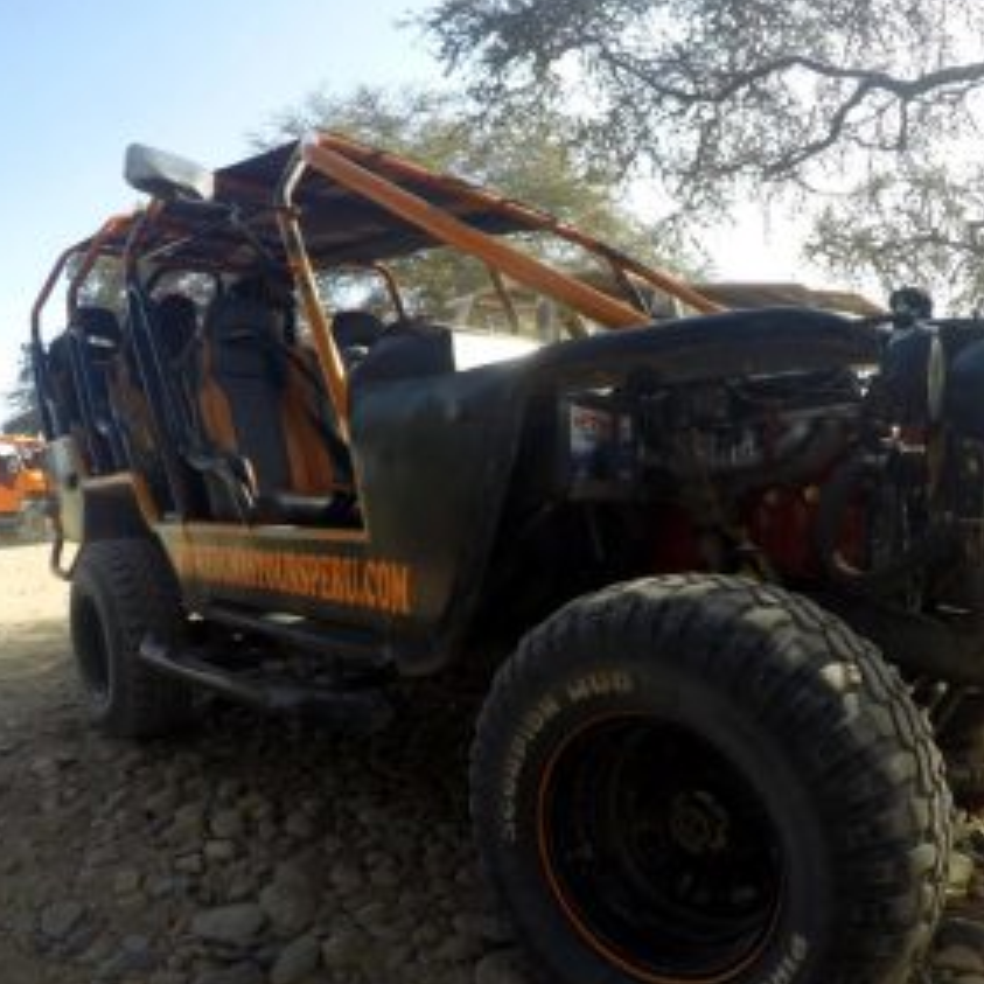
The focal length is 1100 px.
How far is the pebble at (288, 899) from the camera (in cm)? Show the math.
Opposite edges: (288, 862), (288, 935)
Actual size ≈ 20.3 cm
Size in pixels = 935 - 862 = 73 px
Depth = focal length * actual size / size in pixels = 1100 * 20.3 / 73 = 305.9 cm
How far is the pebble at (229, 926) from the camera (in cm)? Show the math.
Opposite edges: (190, 926), (266, 925)
Actual size ≈ 20.7 cm
Size in pixels = sqrt((266 - 190)^2 + (926 - 925)^2) = 76 px
Depth = focal length * actual size / size in pixels = 1100 * 20.7 / 76 = 299.6 cm
